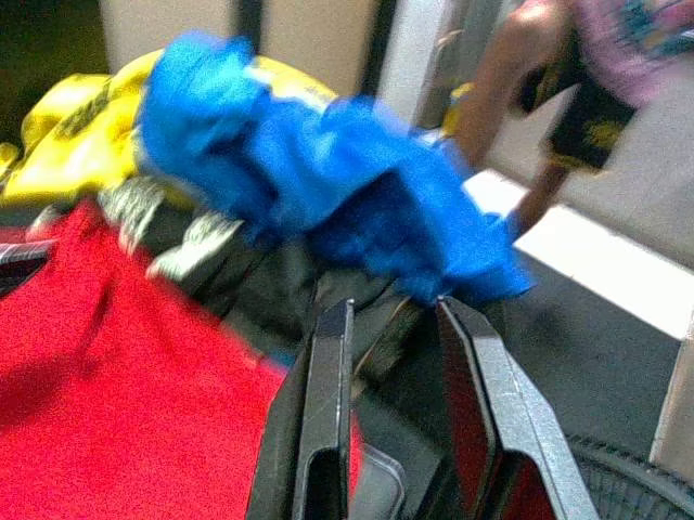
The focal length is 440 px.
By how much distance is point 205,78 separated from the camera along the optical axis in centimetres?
27.2

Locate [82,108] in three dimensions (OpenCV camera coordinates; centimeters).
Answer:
(-20.4, -11.4, 33.8)

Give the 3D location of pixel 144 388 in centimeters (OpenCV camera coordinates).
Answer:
(-10.2, 6.7, 22.0)

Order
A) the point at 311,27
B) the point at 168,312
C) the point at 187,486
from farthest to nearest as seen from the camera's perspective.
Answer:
the point at 311,27 → the point at 168,312 → the point at 187,486

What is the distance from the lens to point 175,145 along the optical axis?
0.27 metres

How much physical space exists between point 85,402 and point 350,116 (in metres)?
0.22

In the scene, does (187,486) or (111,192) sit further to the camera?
(111,192)

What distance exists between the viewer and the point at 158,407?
21.4 cm

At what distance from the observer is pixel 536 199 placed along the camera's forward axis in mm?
1043

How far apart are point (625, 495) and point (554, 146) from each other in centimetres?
78.8

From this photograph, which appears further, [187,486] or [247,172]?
[247,172]

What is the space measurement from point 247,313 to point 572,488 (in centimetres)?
23.1

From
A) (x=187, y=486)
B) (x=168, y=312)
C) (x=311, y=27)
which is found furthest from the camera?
(x=311, y=27)

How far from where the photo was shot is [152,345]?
23.5 centimetres

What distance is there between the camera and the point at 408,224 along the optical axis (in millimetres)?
268

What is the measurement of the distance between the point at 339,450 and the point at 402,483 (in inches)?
7.45

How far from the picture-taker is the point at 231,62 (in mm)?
300

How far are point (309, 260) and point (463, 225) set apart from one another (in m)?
0.10

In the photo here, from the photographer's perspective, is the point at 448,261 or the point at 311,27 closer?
the point at 448,261

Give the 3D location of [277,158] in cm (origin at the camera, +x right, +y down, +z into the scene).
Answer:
(-4.0, -5.6, 25.1)

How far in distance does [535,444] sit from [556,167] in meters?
1.05

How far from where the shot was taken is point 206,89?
262 millimetres

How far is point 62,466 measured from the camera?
190 millimetres
